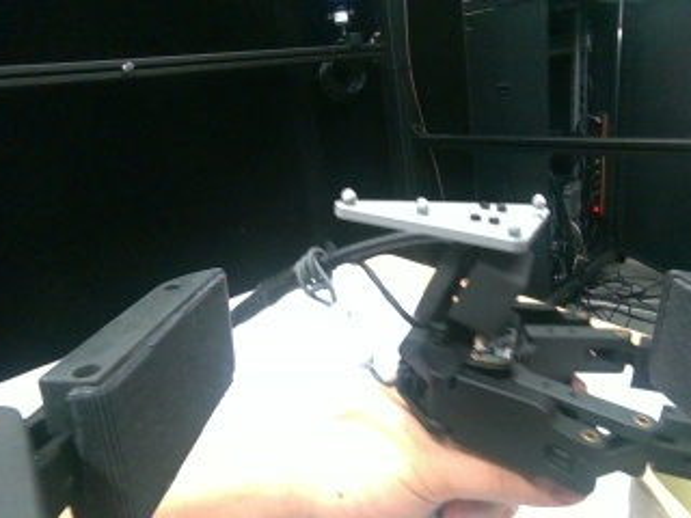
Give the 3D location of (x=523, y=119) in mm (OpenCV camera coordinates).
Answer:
(600, -469, 1527)

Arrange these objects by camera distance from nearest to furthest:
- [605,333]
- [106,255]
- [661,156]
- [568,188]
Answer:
[605,333] → [661,156] → [106,255] → [568,188]

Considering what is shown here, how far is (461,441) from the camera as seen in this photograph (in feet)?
0.56

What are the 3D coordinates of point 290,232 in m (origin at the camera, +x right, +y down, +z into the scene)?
(-0.162, -0.082, 1.442)

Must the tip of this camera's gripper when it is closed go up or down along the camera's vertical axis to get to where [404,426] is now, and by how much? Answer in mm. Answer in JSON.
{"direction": "down", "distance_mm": 60}

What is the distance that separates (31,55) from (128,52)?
0.18 m

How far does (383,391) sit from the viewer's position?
0.19 m

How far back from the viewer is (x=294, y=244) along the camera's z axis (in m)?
1.46

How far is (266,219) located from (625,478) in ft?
3.90

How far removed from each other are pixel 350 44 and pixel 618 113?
117.9cm

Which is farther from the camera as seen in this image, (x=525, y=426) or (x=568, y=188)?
(x=568, y=188)

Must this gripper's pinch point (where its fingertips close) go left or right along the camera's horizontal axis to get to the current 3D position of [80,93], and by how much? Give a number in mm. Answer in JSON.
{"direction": "left", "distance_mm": 581}

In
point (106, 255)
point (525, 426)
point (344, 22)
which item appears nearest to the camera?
point (525, 426)

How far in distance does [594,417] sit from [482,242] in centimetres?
7.1

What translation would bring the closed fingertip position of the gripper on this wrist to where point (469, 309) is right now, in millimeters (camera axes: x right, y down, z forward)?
(30, 13, 70)

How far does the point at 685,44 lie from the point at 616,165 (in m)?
0.53

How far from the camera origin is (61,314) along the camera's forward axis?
3.664 feet

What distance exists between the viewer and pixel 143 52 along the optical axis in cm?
112.6

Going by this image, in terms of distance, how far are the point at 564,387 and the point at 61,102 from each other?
116.3 cm

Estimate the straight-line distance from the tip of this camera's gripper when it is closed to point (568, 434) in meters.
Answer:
0.08

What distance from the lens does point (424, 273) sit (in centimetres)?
73.5

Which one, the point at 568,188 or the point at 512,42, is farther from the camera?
the point at 568,188

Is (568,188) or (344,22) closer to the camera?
(344,22)

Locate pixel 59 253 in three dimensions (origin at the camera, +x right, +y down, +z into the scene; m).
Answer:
(-0.627, -0.012, 1.092)

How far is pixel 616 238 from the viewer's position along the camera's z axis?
6.612 ft

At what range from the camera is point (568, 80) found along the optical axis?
1.91 m

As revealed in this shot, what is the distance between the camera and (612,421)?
0.15 metres
